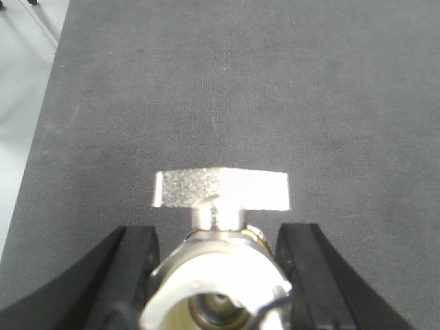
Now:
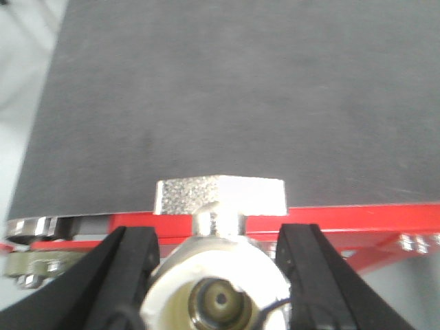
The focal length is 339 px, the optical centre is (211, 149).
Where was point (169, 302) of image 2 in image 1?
moved
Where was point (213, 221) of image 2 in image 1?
moved
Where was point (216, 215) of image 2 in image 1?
moved
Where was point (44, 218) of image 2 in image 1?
hidden
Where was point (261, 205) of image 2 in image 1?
moved
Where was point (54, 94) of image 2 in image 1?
[42, 159]
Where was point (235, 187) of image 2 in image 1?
moved
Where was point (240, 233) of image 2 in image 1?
on the gripper
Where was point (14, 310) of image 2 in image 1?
on the gripper
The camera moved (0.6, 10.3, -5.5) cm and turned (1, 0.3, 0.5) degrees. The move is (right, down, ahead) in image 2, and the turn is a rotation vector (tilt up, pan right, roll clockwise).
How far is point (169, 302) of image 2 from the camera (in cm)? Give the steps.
Same point in image 1: it moved, so can't triangulate
Depth by eye ≈ 9.7 cm
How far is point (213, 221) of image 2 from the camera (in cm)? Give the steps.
Same point in image 1: it moved, so can't triangulate
Depth by eye ≈ 11.4 cm
